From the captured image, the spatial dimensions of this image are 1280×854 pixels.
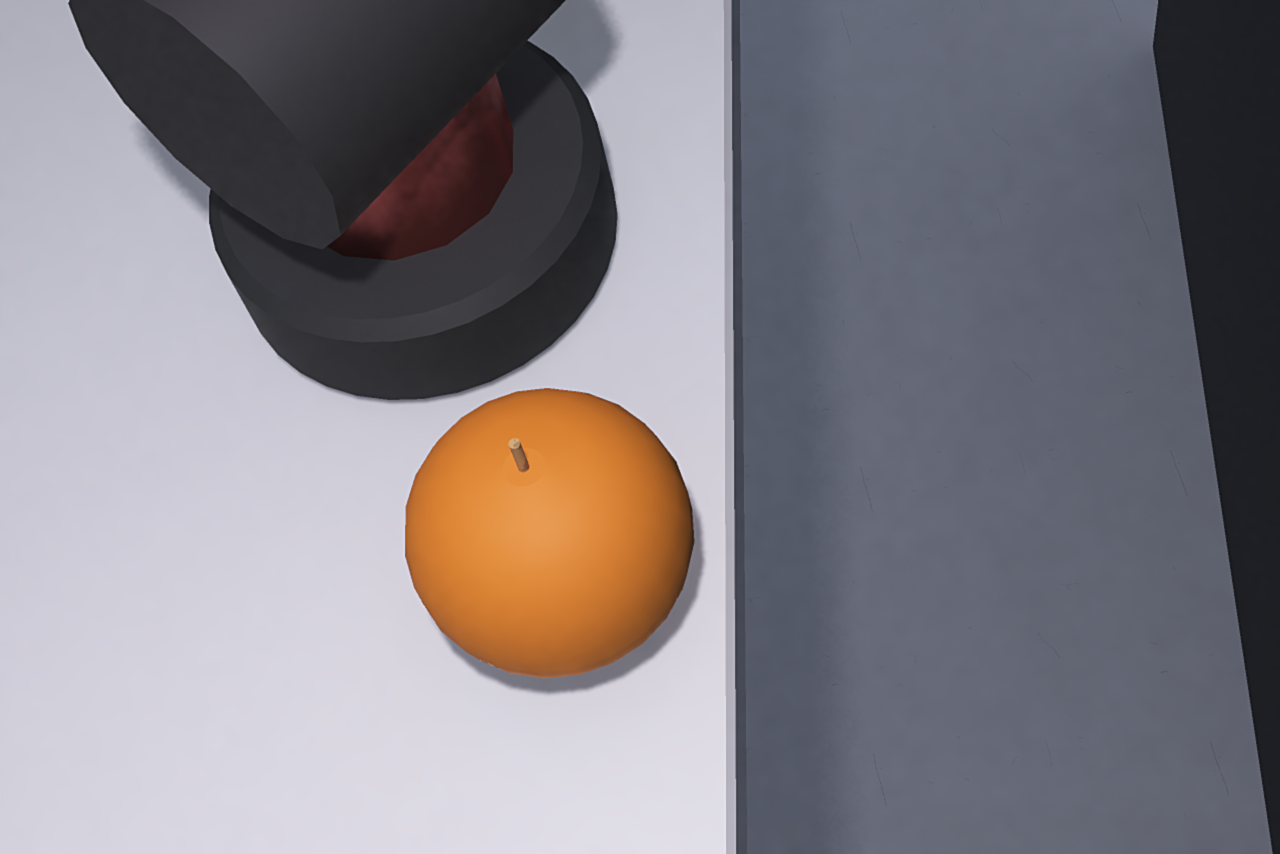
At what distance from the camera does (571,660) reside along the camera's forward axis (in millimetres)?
423

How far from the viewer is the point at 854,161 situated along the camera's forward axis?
1.639 metres

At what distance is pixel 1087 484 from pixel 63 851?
3.640 ft

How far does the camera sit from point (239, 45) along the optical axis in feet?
1.292

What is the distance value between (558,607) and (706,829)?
0.063m

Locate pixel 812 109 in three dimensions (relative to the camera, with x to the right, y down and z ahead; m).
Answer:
(0.147, -0.271, 1.673)

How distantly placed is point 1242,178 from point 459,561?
97.7 centimetres

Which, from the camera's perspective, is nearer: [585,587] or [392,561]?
[585,587]

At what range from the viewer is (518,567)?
1.342 ft

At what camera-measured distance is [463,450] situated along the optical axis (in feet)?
1.386

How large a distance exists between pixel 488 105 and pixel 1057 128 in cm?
123.5

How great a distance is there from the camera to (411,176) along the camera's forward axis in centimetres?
45.5

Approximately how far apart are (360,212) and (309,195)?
0.043 ft

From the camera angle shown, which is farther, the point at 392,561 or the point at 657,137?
the point at 657,137

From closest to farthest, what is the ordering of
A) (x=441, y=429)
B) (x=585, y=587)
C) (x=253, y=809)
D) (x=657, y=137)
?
(x=585, y=587) < (x=253, y=809) < (x=441, y=429) < (x=657, y=137)

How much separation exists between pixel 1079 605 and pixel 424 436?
995mm

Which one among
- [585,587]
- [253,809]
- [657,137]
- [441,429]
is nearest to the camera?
[585,587]

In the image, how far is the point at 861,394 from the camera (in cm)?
152.3

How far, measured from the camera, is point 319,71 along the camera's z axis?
1.317 ft

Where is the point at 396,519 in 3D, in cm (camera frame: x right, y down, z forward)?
(-6.0, 2.3, 48.3)

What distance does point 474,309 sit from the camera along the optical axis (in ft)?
1.546

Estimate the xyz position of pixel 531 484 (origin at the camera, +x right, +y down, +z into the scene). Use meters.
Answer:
(-0.023, 0.012, 0.412)
